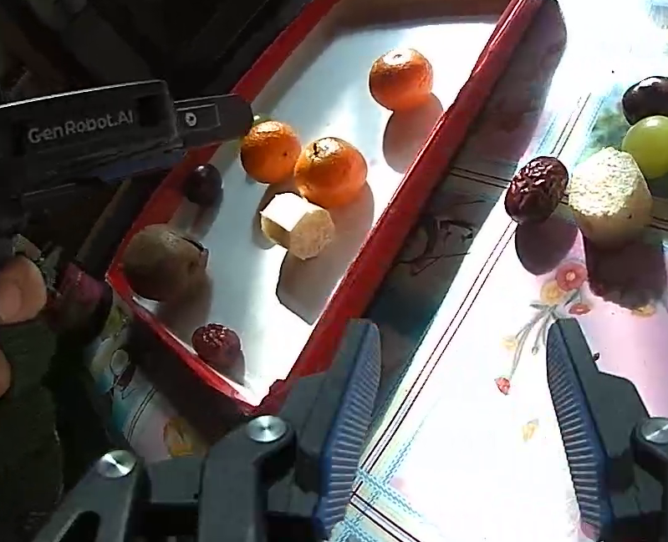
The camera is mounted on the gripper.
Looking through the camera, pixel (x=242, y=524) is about 6.4cm away.
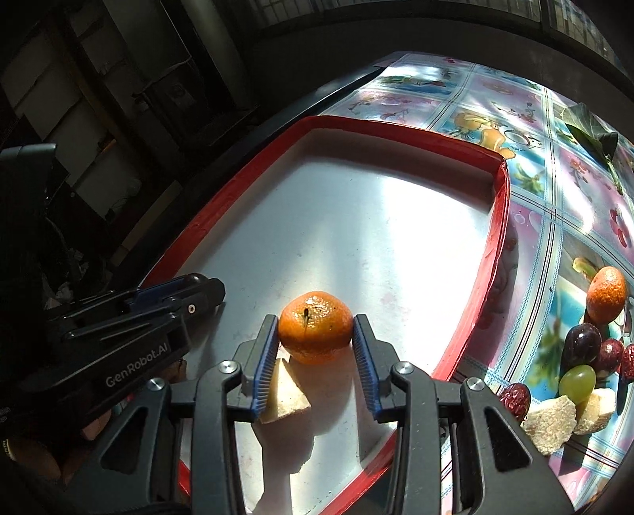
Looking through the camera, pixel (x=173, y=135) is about 118.3cm away.
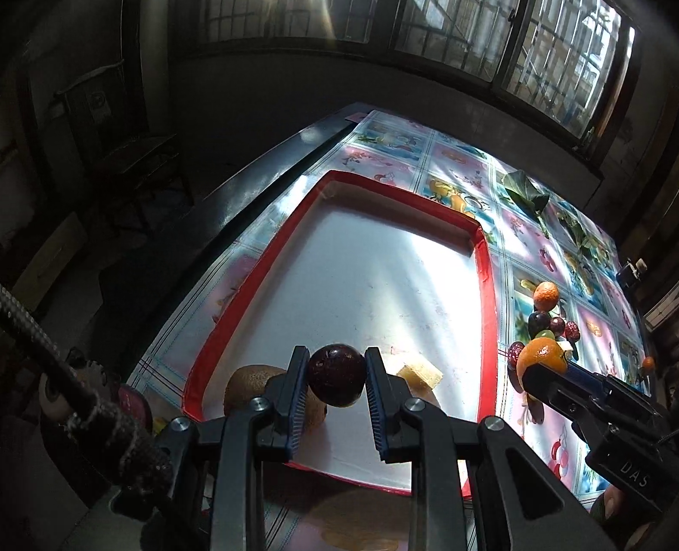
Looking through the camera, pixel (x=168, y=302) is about 19.3cm away.
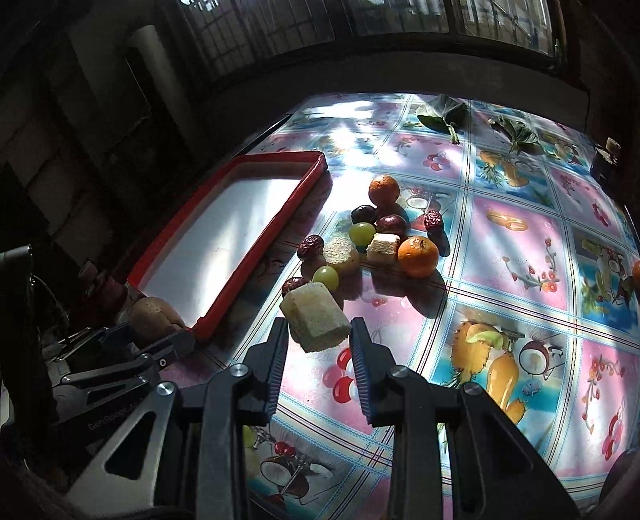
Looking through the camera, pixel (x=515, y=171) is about 24.7cm away.
